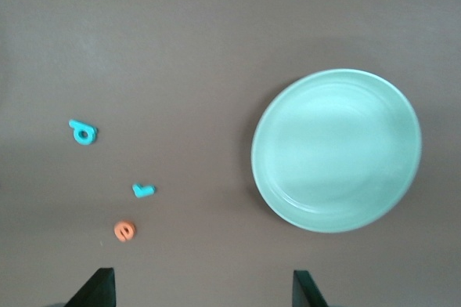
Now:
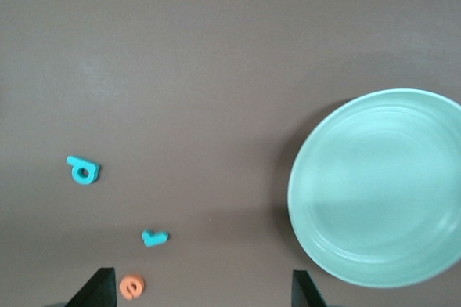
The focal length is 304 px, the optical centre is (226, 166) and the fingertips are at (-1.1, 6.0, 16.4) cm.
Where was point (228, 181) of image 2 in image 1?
[205, 144]
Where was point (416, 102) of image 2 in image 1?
[359, 81]
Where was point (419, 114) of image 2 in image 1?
[362, 91]
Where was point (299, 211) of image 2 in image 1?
[262, 172]
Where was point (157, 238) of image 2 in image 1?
[145, 190]
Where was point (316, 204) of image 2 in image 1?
[276, 166]
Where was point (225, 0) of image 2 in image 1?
out of view
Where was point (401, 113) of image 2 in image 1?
[348, 90]
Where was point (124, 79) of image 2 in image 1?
[117, 55]
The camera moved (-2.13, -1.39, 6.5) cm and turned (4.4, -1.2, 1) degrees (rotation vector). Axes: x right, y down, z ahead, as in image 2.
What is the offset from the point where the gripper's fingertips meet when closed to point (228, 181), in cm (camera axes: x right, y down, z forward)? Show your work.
Match in image 1: (205, 144)
Lens distortion: small
With the camera's turn undone = (205, 144) rotated by (-4.4, 1.2, -1) degrees = (211, 168)
Disparity in x = 211 - 228 = -17 px
Pixels from centre = 211 - 226 = -15 px
Depth = (focal length × move right - pixels from centre × move ahead) / disparity = (304 × (-2.13) - (-15) × 6.5) / (-17) = (-647.52 - (-97.5)) / (-17) = -550.02 / (-17) = 32.4 cm
Right of the camera = (x - centre x) × depth / focal length = (228 - 226) × 32.4 / 304 = 0.2 cm
Down from the camera = (y - centre y) × depth / focal length = (181 - 166) × 32.4 / 304 = 1.6 cm
From the fingertips = (right, down, depth) - fingertips = (0.2, 1.6, 32.4) - (-1.1, 6.0, 16.4) = (1.3, -4.4, 16.0) cm
Between the fingers? no
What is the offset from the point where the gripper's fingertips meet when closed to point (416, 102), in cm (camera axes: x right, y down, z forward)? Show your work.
Match in image 1: (359, 81)
Lens distortion: small
With the camera's turn undone = (359, 81) rotated by (-4.4, 1.2, -1) degrees = (363, 103)
Disparity in x = 363 - 416 = -53 px
Pixels from centre = 363 - 226 = 137 px
Depth = (focal length × move right - pixels from centre × move ahead) / disparity = (304 × (-2.13) - 137 × 6.5) / (-53) = (-647.52 - 890.5) / (-53) = -1538.02 / (-53) = 29.0 cm
Right of the camera ≈ 18.3 cm
Down from the camera ≈ -6.2 cm
From the fingertips = (right, down, depth) - fingertips = (18.3, -6.2, 29.0) - (-1.1, 6.0, 16.4) = (19.4, -12.2, 12.6) cm
Between the fingers? no
